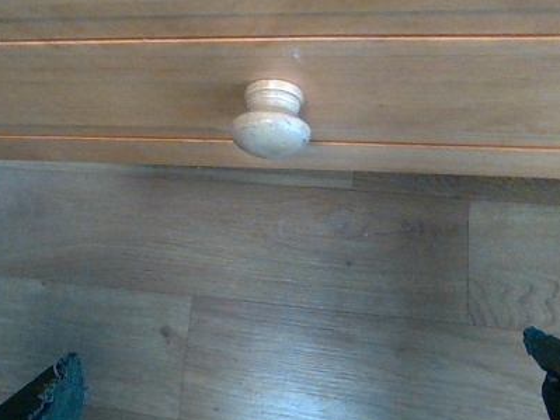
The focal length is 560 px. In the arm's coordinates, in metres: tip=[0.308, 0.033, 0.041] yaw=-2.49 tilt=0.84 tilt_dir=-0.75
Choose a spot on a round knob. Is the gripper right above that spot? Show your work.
Round knob: at (270, 120)
Going straight down, the gripper lands at: (347, 407)
Offset right in the image ≈ -0.013 m
Offset up in the image ≈ 0.074 m
Image right, in the arm's axes = (cos(yaw), sin(yaw)) = (cos(-2.49), sin(-2.49)) = (-0.795, -0.606)
Image up, in the arm's axes = (-sin(yaw), cos(yaw)) = (0.606, -0.795)
Move = offset right × image right + offset up × image up = -0.013 × (-0.795, -0.606) + 0.074 × (0.606, -0.795) = (0.055, -0.051) m
Target = tip + move = (0.308, 0.033) + (0.055, -0.051) = (0.363, -0.018) m
Length of the move = √(0.055² + (-0.051)²) = 0.075 m
Lined up (within 0.02 m)? 0.075 ≥ 0.02, so no
